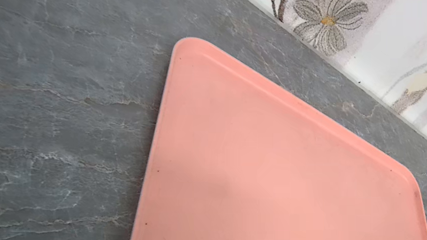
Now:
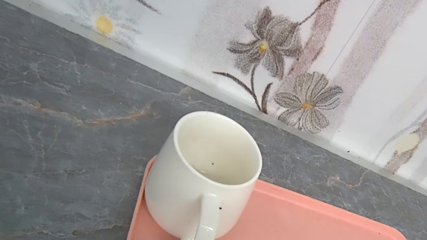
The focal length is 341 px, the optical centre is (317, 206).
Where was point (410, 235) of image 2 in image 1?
[415, 175]
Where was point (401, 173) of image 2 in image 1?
[406, 114]
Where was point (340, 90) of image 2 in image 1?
[365, 9]
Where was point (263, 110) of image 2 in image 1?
[279, 17]
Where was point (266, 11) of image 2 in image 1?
out of view
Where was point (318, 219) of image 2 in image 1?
[335, 141]
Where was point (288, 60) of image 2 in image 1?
out of view
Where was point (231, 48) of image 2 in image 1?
out of view
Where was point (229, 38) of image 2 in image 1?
out of view
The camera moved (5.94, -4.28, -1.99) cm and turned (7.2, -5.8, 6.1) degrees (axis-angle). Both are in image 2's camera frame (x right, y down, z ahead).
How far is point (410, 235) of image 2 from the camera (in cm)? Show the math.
Same point in image 1: (415, 175)
Lens distortion: small
Without the rotation = (415, 175) rotated by (-7.2, 5.8, -6.1) degrees = (451, 205)
Shift in x = 451 − 410 = 41 px
Pixels from centre = 451 − 317 = 134 px
Depth = (focal length × move right − pixels from centre × move ahead) ÷ shift = (341 × 5.94 − 134 × (-1.99)) ÷ 41 = (2025.54 − (-266.66)) ÷ 41 = 2292.2 ÷ 41 = 55.9 cm
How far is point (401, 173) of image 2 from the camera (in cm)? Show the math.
Same point in image 1: (406, 114)
Lens distortion: small, but non-square pixels can throw off triangulation
Depth by eye ≈ 68.8 cm
